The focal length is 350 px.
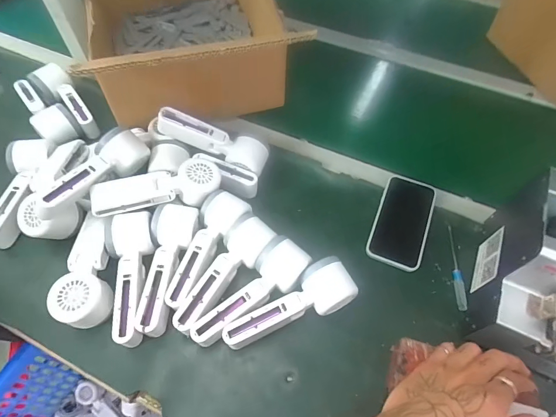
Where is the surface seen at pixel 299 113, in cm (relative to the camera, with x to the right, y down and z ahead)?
(8.7, -38.8, 142.5)

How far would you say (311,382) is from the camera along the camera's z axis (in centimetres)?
40.6

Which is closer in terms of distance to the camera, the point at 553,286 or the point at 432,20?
the point at 553,286

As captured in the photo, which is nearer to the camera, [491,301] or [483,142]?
[491,301]

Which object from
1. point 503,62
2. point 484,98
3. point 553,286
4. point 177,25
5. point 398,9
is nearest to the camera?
point 553,286

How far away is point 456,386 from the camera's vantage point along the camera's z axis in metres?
0.318

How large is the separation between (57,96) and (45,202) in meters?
0.300

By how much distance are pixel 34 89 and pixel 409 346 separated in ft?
2.315

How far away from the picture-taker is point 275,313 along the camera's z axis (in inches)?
16.05

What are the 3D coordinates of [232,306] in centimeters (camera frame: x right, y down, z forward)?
(-5.3, 11.4, 40.7)

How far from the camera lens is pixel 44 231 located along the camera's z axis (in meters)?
0.443

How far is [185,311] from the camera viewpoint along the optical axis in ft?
1.329

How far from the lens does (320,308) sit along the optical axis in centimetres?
42.3

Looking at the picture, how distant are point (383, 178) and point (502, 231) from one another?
18.1 cm

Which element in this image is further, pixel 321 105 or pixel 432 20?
pixel 321 105

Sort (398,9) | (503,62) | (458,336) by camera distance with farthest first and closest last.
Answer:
(398,9), (503,62), (458,336)

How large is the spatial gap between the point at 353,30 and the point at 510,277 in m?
0.997

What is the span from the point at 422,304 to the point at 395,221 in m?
0.118

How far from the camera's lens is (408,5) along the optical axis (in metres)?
1.042

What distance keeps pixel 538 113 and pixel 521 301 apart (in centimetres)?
54.3

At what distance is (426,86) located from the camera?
123.9cm

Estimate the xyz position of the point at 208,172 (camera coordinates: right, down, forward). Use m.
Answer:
(-0.096, -0.050, 0.483)

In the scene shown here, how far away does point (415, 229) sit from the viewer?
501 mm
